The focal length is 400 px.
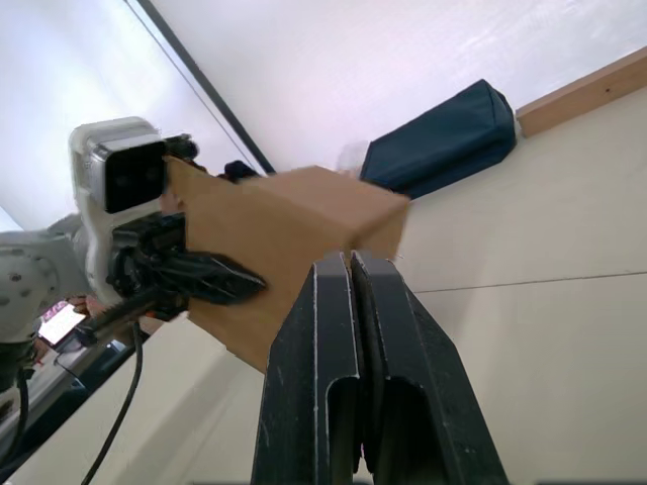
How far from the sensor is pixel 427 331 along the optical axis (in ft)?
0.226

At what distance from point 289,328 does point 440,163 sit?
523 millimetres

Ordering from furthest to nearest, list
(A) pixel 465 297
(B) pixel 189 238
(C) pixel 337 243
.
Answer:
(A) pixel 465 297, (B) pixel 189 238, (C) pixel 337 243

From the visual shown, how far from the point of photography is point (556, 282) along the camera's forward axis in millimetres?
292

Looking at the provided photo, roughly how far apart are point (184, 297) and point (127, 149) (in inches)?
3.32

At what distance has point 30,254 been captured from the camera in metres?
0.255

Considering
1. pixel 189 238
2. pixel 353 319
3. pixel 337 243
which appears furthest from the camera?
pixel 189 238

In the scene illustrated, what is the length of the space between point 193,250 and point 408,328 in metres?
0.164

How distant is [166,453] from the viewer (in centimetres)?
41.9

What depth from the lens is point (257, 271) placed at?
0.596ft

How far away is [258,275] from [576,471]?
0.587ft

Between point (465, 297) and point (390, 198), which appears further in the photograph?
point (465, 297)

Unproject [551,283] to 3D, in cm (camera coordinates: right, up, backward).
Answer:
(17.2, -3.4, -29.4)

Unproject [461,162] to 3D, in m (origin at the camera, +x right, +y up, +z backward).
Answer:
(0.193, 0.106, -0.546)

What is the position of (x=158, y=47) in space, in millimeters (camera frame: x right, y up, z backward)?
(-390, 454, -934)

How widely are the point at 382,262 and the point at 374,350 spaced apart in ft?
0.080

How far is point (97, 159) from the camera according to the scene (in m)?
0.197

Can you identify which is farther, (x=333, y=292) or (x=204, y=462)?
(x=204, y=462)

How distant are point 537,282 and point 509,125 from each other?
0.977 feet

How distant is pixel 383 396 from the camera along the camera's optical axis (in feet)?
0.197

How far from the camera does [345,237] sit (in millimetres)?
147

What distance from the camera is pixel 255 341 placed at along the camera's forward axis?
0.199m

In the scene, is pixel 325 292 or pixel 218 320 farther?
pixel 218 320
